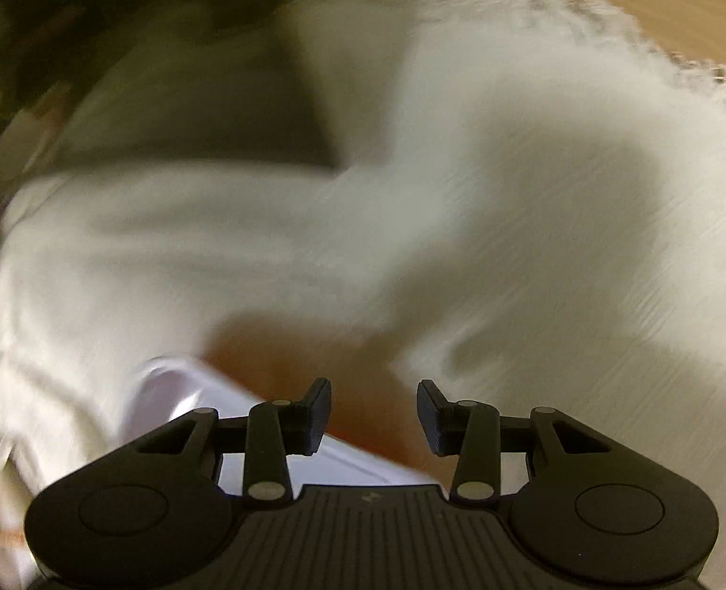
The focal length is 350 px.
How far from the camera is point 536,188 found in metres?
0.165

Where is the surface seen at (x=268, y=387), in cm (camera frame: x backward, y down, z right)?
(-19.2, 5.2, -5.4)

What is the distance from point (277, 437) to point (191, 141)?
0.602ft

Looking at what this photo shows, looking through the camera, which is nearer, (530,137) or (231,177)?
(530,137)

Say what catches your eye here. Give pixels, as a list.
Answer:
- tray (177, 391)

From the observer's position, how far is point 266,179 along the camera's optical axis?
193 mm

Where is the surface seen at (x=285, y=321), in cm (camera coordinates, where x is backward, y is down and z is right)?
(-19.3, 1.5, -4.3)

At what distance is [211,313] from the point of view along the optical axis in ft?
0.628

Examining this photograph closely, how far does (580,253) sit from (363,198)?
0.127 meters

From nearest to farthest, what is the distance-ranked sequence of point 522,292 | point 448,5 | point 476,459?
point 476,459 → point 448,5 → point 522,292

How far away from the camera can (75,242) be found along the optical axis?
0.748ft

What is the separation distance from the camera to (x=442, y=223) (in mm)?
186

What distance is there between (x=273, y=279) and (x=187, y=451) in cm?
13.5

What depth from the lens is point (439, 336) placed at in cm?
19.4

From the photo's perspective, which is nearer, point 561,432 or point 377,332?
point 561,432

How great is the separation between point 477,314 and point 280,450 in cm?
14.8

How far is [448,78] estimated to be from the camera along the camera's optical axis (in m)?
0.149

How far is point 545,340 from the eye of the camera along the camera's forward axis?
183 millimetres
